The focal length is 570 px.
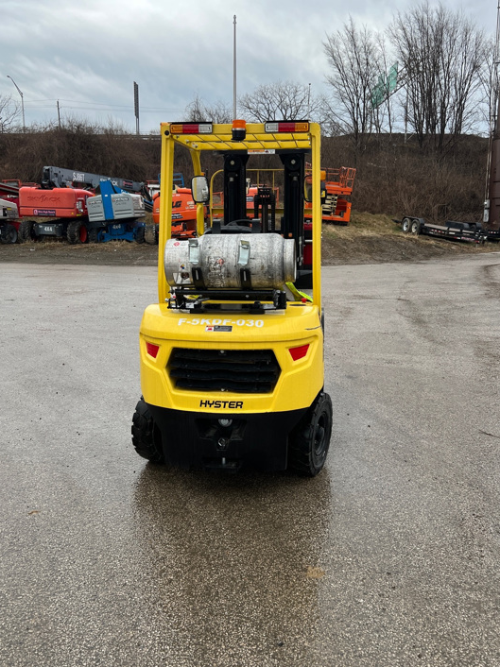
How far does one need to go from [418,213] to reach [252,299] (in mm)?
30852

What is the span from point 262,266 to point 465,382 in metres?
3.94

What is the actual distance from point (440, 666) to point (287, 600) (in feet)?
2.50

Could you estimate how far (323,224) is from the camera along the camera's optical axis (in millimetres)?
25101

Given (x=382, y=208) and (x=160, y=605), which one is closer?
(x=160, y=605)

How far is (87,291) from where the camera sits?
519 inches

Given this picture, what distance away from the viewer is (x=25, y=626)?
273cm

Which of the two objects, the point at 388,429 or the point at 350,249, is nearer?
the point at 388,429

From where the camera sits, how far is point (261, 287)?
381cm

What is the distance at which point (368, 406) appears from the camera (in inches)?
228

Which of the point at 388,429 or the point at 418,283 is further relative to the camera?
the point at 418,283

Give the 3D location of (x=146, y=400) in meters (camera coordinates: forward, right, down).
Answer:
(3.90, -0.71, 0.46)

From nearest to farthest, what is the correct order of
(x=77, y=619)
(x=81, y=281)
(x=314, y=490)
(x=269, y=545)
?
(x=77, y=619)
(x=269, y=545)
(x=314, y=490)
(x=81, y=281)

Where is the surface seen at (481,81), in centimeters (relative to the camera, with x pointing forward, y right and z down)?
(4114, 1693, -1844)

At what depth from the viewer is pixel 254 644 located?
2622 millimetres

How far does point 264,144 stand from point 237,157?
0.61 meters

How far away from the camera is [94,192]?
24390 mm

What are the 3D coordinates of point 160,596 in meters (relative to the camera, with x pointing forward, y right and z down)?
(2.94, -0.46, 1.35)

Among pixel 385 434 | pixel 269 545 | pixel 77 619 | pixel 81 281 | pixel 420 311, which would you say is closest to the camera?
pixel 77 619

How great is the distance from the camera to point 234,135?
397 centimetres

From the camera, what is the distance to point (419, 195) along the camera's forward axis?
3334cm

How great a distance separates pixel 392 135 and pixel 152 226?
28817mm

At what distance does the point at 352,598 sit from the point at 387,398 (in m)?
3.33
